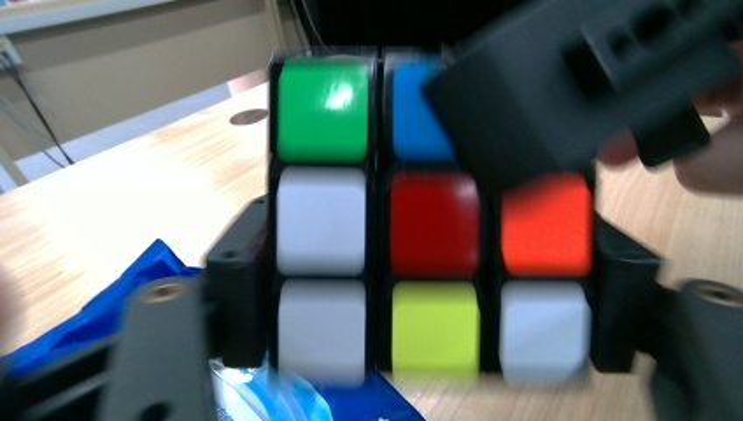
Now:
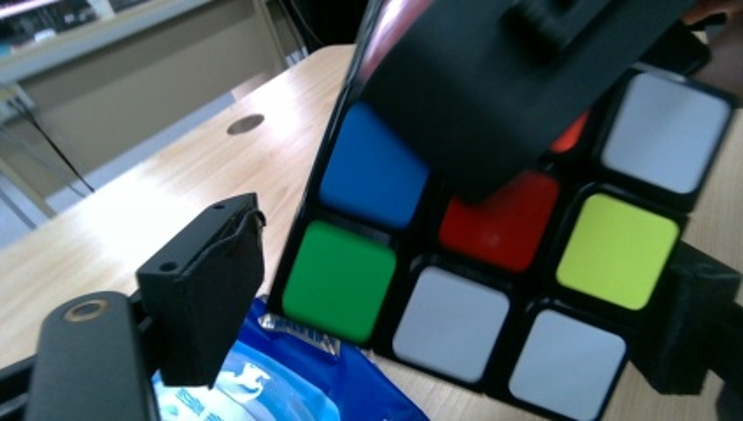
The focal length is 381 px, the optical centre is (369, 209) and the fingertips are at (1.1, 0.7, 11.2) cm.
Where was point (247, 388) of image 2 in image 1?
[239, 373]
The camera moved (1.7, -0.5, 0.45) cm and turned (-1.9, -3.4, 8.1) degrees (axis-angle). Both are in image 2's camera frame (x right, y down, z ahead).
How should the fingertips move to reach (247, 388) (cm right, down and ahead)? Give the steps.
In image 1: (239, 373)
Lens distortion: small
Without the rotation = (239, 373) rotated by (1.9, 3.4, -8.1) degrees = (288, 370)
Disparity in x = 288 - 247 = 41 px
Pixels from centre = 288 - 369 = -81 px
Depth = (focal length * move right - pixels from centre * move ahead) / disparity = (381 * 1.7 - (-81) * 0.45) / 41 = (647.7 - (-36.45)) / 41 = 684.15 / 41 = 16.7 cm
Right of the camera = (x - centre x) * depth / focal length = (247 - 369) * 16.7 / 381 = -5.3 cm
Down from the camera = (y - centre y) * depth / focal length = (388 - 209) * 16.7 / 381 = 7.8 cm
Offset = (right, down, depth) - fingertips = (-5.3, 7.8, 16.7) - (1.1, 0.7, 11.2) = (-6.4, 7.1, 5.5) cm
Is that point where the fingertips would close? no
